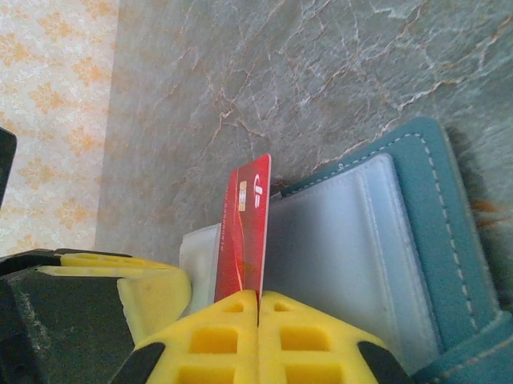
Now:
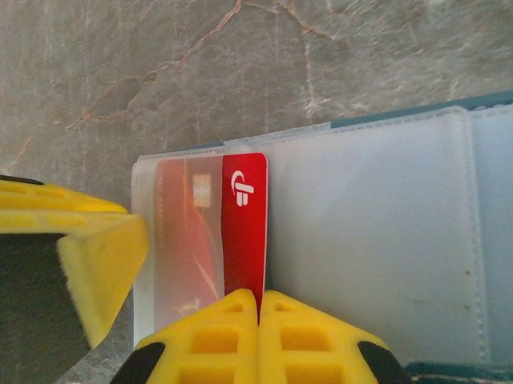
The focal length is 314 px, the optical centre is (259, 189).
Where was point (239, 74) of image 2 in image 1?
[223, 168]
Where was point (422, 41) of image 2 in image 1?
[300, 128]
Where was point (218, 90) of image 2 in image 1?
[214, 181]
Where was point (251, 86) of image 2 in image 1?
[229, 175]
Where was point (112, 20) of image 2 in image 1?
[165, 147]
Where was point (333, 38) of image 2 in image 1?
[262, 135]
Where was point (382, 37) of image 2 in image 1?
[283, 129]
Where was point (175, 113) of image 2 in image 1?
[195, 202]
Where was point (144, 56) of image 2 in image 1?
[180, 167]
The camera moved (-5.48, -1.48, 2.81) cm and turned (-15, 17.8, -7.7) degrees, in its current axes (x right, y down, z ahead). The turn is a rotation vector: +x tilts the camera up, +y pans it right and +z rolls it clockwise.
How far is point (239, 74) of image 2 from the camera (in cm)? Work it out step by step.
Match in image 1: (223, 168)
Lens distortion: small
Without the rotation = (223, 168) rotated by (15, -17.8, 7.7) degrees = (121, 63)
Parallax in x = 121 - 239 = -118 px
Pixels from centre = 121 - 259 = -138 px
Depth = (focal length × move right - pixels from centre × move ahead) / parallax = (314 × (-5.48) - (-138) × 2.81) / (-118) = (-1720.72 - (-387.78)) / (-118) = -1332.94 / (-118) = 11.3 cm
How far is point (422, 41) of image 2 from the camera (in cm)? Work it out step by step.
Match in image 1: (300, 128)
Lens distortion: small
Without the rotation = (300, 128) rotated by (15, -17.8, 7.7) degrees = (215, 35)
Parallax in x = 215 - 422 = -207 px
Pixels from centre = 215 - 259 = -44 px
Depth = (focal length × move right - pixels from centre × move ahead) / parallax = (314 × (-5.48) - (-44) × 2.81) / (-207) = (-1720.72 - (-123.64)) / (-207) = -1597.08 / (-207) = 7.7 cm
